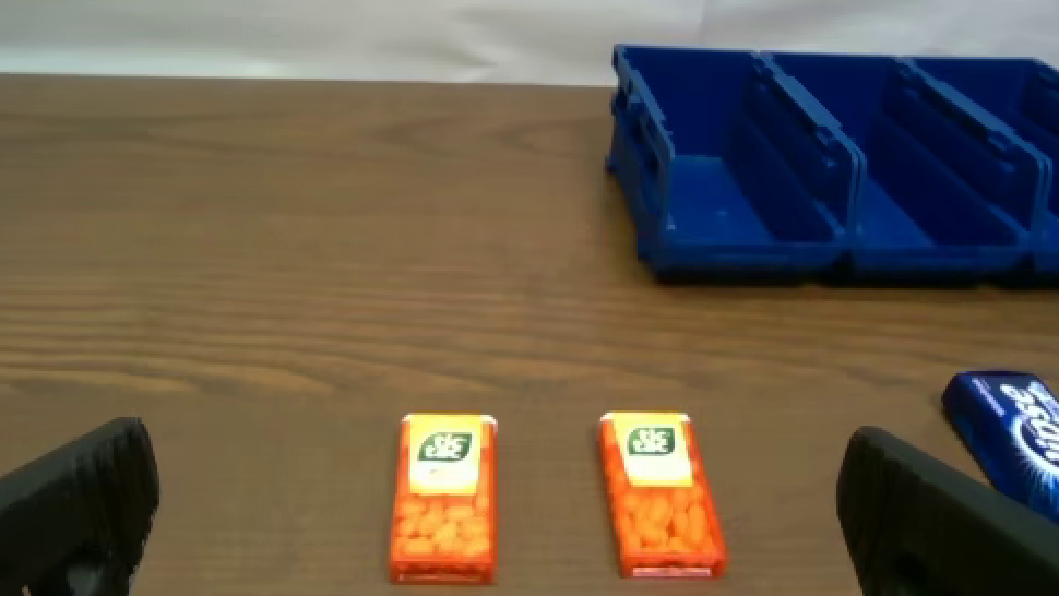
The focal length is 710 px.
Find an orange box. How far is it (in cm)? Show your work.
Location: (446, 509)
Edge pixels: (396, 497), (494, 497)
Apparent span = 494 - 396 = 98 px
Physical span ≈ 3.6 cm
Distance from the camera = focal length · physical span / apparent span = 710 · 3.6 / 98 = 26.1 cm
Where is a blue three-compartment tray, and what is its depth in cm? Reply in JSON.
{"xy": [835, 164], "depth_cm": 36.5}
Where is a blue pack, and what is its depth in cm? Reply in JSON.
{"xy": [1049, 468], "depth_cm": 26.5}
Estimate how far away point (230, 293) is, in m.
0.364
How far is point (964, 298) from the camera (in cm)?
39.1
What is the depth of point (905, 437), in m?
0.305
